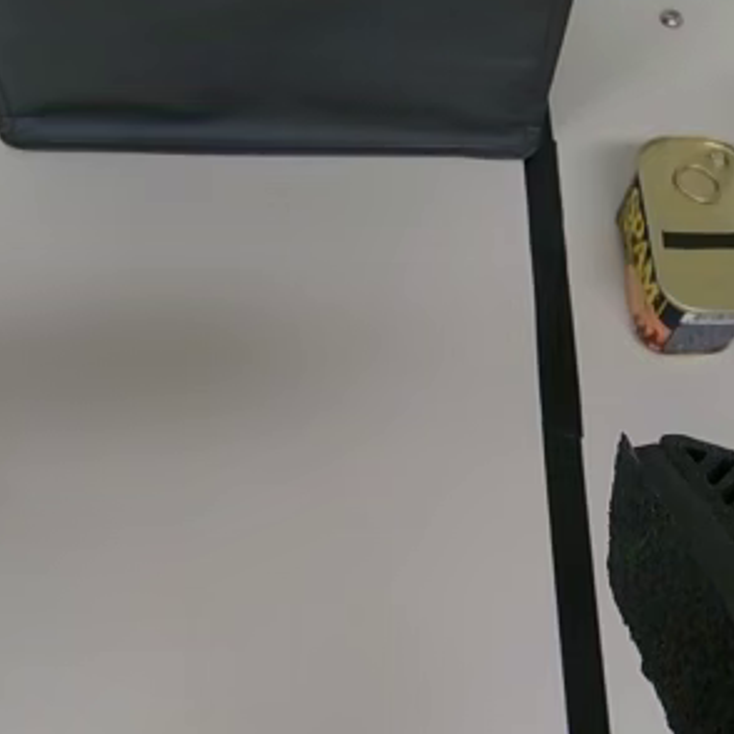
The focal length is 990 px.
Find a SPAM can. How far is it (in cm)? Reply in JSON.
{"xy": [697, 253], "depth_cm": 46.1}
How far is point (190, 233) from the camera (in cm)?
51.7
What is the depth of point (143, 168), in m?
0.53
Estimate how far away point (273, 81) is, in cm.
50.0
